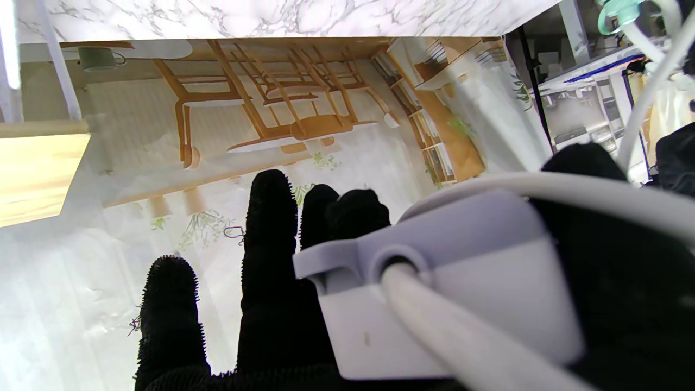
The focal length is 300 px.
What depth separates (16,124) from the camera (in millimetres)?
122

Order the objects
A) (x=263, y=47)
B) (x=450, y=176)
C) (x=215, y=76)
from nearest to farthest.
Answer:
(x=215, y=76) < (x=263, y=47) < (x=450, y=176)

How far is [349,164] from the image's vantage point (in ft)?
2.442

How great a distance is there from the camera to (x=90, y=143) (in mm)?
513

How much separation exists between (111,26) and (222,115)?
31.7cm

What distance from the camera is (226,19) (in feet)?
1.224

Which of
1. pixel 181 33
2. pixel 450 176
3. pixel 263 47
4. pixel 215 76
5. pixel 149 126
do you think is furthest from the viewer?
pixel 450 176

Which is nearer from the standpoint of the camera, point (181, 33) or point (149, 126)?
point (181, 33)

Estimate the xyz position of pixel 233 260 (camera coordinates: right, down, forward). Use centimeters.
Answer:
(-19.9, 11.7, 55.6)

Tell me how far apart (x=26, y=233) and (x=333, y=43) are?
85.4 cm

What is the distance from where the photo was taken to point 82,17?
0.297 meters

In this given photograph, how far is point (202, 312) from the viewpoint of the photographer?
1.681 feet

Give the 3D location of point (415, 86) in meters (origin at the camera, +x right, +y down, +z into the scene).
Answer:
(0.259, -0.388, 1.022)

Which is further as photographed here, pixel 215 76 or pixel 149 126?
pixel 215 76

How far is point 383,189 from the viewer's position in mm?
767

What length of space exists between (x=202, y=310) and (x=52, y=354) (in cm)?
20.3

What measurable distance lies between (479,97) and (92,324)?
50.82 inches

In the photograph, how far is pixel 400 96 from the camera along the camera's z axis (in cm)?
94.0

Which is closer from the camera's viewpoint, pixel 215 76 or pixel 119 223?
pixel 119 223

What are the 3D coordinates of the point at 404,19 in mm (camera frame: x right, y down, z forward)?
(113, -312, 514)

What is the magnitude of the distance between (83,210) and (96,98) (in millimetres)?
220

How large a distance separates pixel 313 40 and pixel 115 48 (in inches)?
20.36

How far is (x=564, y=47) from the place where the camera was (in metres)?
2.182
